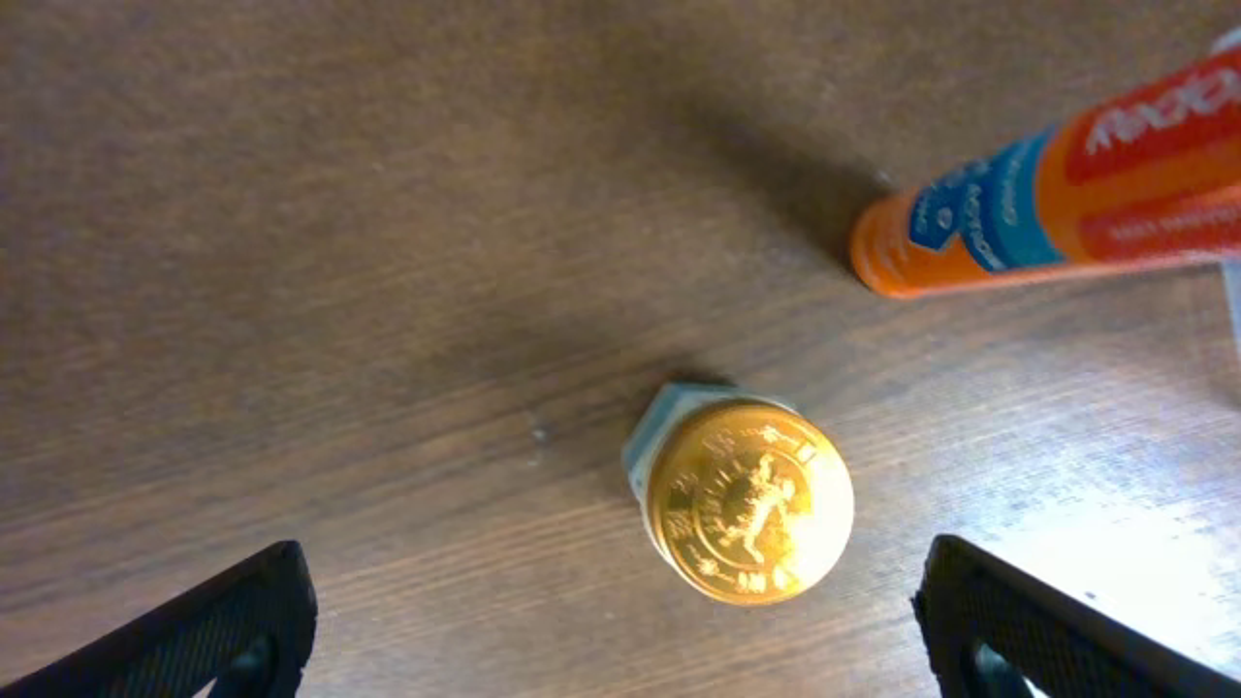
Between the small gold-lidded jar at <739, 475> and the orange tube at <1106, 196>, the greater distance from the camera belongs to the small gold-lidded jar.
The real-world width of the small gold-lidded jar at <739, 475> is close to 0.037 m.
